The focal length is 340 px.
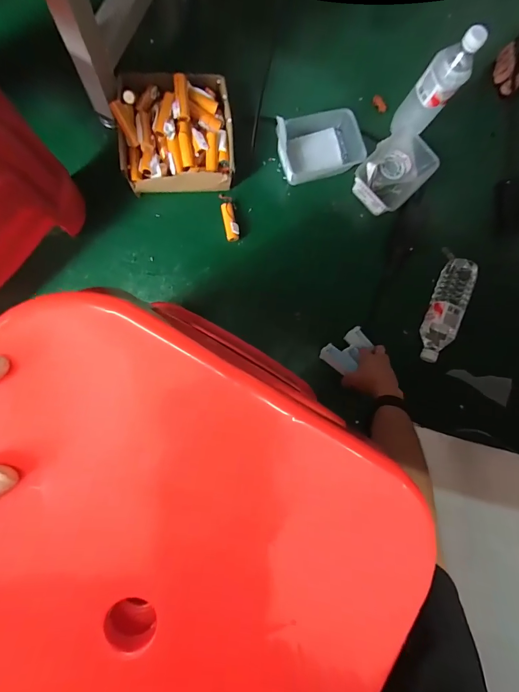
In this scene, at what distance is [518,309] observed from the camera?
0.904 metres

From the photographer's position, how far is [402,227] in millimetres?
811

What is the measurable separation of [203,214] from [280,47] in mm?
686

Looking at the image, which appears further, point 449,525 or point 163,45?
point 163,45

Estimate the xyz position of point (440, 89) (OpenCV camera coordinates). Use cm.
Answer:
(34.4, -48.7, 64.9)

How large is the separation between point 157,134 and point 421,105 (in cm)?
53.9

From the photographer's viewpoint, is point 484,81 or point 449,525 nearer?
point 449,525

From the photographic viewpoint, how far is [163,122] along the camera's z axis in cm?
61.8

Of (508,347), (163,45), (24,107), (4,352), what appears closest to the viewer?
(4,352)

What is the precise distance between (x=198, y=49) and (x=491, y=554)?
1224 mm

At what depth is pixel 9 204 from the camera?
0.489 m

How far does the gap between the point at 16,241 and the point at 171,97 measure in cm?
36.3

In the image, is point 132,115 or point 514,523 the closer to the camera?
point 514,523

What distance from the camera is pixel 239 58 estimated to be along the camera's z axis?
98.3 cm

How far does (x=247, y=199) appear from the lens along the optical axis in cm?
72.2

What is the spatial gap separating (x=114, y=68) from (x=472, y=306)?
1015 mm

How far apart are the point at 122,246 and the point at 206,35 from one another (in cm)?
67.6

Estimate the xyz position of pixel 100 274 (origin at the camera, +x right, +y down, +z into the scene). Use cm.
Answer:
(-30.7, -13.9, 66.1)

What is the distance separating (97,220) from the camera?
0.672 metres

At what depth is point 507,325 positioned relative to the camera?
94.3 cm

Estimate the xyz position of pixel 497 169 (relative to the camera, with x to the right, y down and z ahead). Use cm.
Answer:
(58.8, -43.7, 84.5)

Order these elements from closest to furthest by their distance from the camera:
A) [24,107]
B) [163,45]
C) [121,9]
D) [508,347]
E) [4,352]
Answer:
[4,352]
[121,9]
[24,107]
[163,45]
[508,347]

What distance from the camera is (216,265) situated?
0.700 meters
